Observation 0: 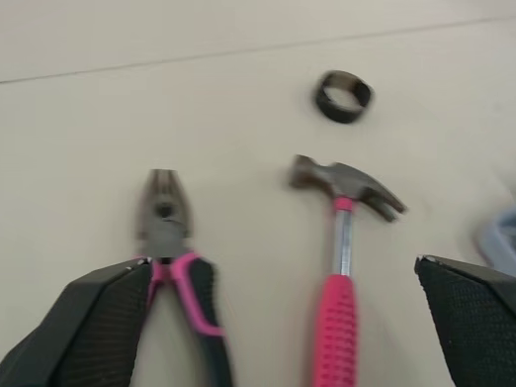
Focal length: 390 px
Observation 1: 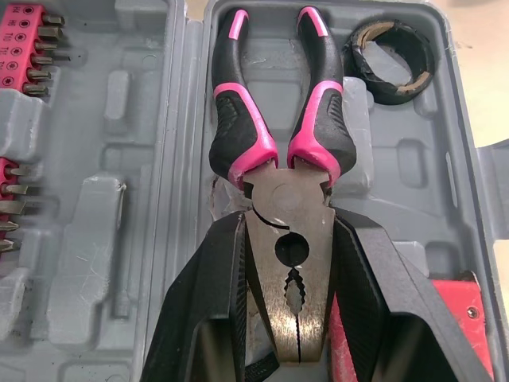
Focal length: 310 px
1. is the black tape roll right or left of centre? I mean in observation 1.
Right
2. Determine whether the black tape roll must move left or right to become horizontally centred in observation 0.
Left
